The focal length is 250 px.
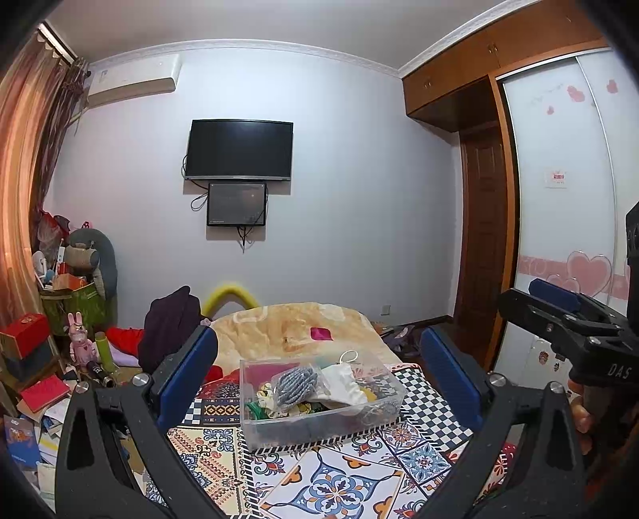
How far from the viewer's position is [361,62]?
5.619 feet

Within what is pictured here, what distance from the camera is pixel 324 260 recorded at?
6.084ft

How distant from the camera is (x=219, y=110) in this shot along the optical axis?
145.9 cm

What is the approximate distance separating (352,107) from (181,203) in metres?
1.542

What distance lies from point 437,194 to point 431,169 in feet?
0.827

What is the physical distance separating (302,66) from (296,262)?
1.639m

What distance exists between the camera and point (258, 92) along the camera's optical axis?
152.5 cm

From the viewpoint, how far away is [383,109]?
1860 millimetres

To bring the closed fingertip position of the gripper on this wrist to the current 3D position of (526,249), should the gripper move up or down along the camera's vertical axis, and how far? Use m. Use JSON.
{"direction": "up", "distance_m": 0.083}

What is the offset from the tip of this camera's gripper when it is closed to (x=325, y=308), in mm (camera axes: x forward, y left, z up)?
(948, -23, -192)

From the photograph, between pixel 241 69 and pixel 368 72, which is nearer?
pixel 241 69

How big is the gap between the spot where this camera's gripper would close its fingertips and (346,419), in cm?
27.4

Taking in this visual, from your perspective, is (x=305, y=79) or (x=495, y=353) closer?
(x=495, y=353)

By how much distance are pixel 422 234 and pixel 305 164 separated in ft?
4.010

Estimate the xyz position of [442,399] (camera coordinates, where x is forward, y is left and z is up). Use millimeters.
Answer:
(384, -243, -283)

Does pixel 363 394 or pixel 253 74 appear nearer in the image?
pixel 363 394

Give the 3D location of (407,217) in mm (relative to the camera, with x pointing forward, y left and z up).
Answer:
(2047, -764, 351)

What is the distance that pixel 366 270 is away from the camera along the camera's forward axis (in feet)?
6.505

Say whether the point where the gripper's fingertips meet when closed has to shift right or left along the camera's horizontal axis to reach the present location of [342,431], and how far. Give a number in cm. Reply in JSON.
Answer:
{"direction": "right", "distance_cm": 3.6}

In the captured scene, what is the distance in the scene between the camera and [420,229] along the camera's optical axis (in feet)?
6.936

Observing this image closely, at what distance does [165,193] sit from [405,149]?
2001mm

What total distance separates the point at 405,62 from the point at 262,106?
1435 mm

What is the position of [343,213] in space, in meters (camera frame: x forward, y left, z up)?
(1.853, -0.177, 0.339)

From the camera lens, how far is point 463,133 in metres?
2.009

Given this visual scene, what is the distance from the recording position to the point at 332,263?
187.6cm

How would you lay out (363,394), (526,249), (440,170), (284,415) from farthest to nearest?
(440,170), (526,249), (363,394), (284,415)

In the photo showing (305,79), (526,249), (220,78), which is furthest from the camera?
(305,79)
